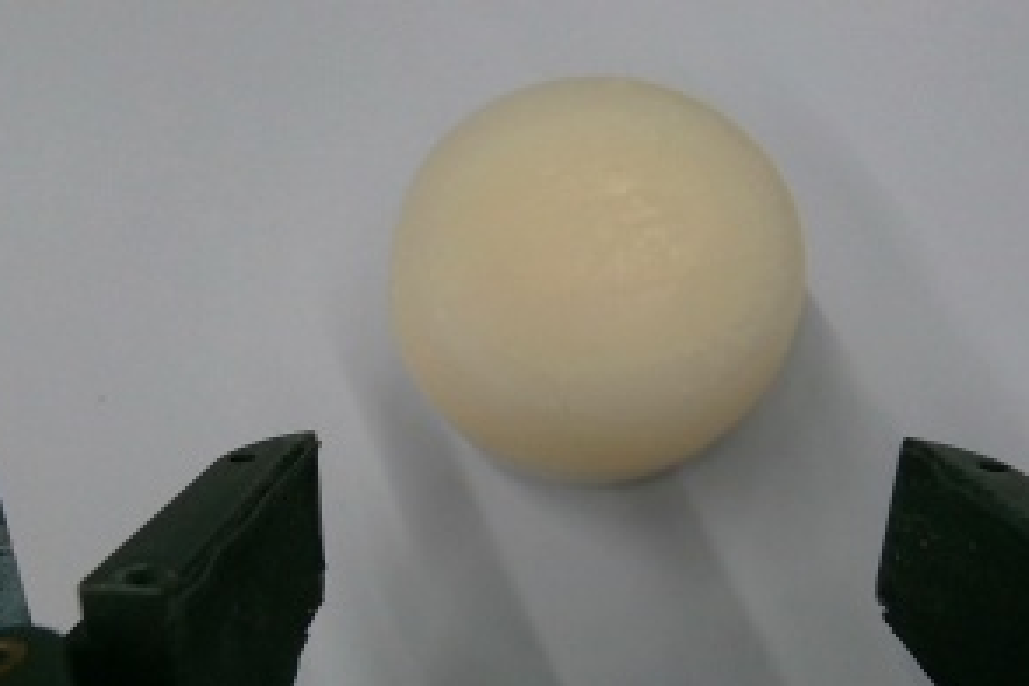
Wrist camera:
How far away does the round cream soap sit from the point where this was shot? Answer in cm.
11.2
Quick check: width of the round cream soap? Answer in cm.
6.4
